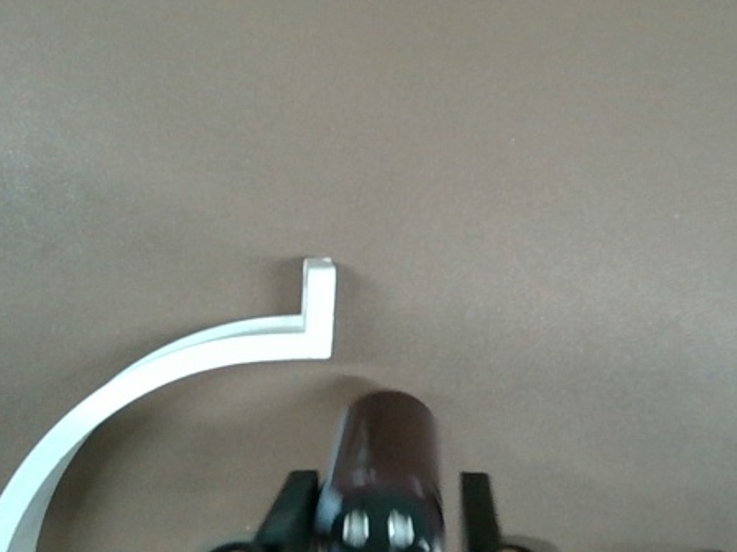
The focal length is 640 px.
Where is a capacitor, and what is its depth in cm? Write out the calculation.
Position in the image: (380, 521)
Opposite edges: (323, 486), (438, 486)
Size in the image = 438 - 323 = 115 px
True size: about 2.5 cm
Distance = focal length * true size / size in the image = 640 * 2.5 / 115 = 13.9 cm
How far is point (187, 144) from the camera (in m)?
0.184
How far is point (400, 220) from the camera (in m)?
0.197
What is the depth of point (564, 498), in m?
0.211
